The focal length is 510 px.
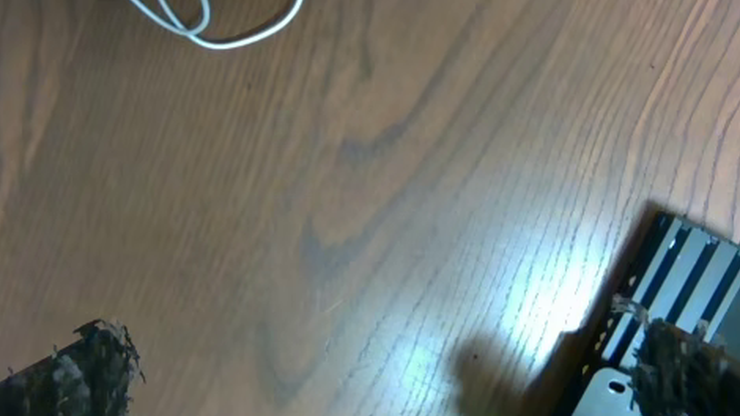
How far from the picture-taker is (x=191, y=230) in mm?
337

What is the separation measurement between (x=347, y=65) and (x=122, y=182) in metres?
0.165

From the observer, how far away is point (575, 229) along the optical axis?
0.335 metres

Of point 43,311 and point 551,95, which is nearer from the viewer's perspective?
point 551,95

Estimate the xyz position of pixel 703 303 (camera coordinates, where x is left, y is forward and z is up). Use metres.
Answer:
(-0.207, 0.317, -0.059)

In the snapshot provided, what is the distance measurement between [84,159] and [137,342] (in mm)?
127

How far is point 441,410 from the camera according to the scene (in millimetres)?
354

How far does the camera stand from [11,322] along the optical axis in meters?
0.347

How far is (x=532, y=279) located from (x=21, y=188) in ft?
1.127

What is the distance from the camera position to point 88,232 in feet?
1.109

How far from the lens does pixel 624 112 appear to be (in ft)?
1.062

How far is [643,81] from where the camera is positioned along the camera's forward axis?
32.1 cm

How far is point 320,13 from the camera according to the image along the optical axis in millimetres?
316

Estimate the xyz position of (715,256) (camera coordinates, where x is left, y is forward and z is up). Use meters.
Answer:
(-0.214, 0.314, -0.030)

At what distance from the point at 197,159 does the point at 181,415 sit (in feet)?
0.580

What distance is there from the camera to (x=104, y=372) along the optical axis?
0.296 feet

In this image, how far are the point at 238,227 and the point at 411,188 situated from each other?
0.382ft

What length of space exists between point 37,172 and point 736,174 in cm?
45.7

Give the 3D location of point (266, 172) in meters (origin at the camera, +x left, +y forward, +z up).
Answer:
(0.067, 0.331, 0.023)

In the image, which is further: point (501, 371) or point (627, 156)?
point (501, 371)
